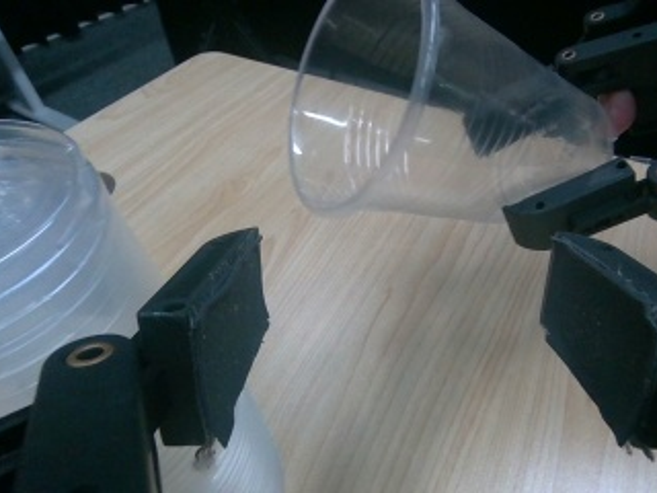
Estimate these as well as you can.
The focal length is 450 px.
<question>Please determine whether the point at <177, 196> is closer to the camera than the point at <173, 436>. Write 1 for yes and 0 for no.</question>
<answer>0</answer>
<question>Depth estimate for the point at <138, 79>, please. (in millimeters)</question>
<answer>1767 mm</answer>
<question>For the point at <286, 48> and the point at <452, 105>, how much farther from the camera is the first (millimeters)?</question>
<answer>1196 mm</answer>
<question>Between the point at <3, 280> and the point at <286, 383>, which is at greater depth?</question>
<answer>the point at <286, 383></answer>
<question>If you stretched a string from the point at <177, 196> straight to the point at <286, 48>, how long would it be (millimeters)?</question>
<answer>1081 mm</answer>
